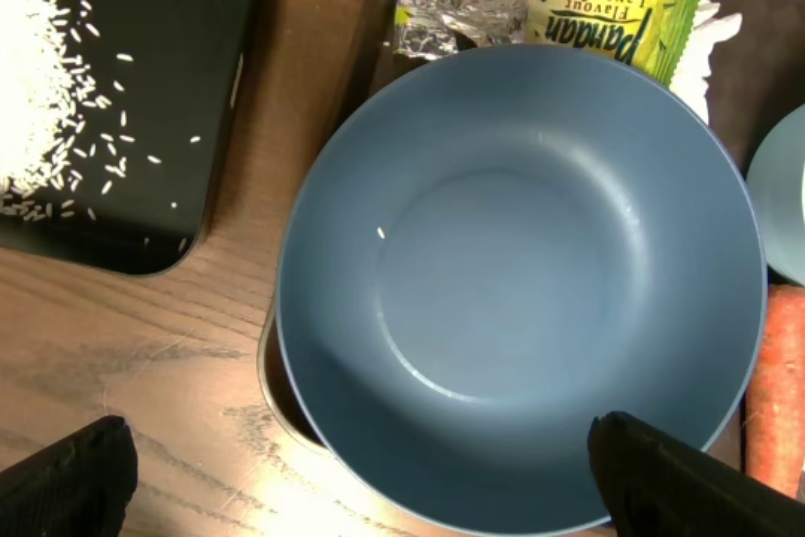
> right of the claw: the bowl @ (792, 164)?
yes
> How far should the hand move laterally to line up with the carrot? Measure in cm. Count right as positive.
20.1
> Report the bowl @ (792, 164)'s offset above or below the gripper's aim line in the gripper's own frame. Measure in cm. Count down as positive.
-2.2
